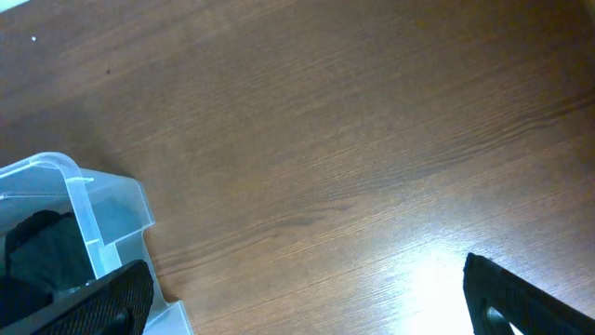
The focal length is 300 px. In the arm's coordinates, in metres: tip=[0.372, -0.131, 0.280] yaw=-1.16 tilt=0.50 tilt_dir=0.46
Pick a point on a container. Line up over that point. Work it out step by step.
Container: pixel (44, 181)
Spot straight below the gripper: (301, 210)
Error right in the image ≈ -0.265 m
Error up in the image ≈ 0.031 m
Image right, in the arm's axes = (cos(yaw), sin(yaw)) = (cos(-1.16), sin(-1.16)) = (0.399, -0.917)
Image up, in the arm's axes = (-sin(yaw), cos(yaw)) = (0.917, 0.399)
Move = error right × image right + error up × image up = -0.265 × (0.399, -0.917) + 0.031 × (0.917, 0.399) = (-0.077, 0.255) m
Goal = tip + move = (0.372, -0.131) + (-0.077, 0.255) = (0.295, 0.124) m
Length of the move = √((-0.077)² + 0.255²) = 0.266 m
Already lined up (within 0.02 m)? 0.266 ≥ 0.02, so no
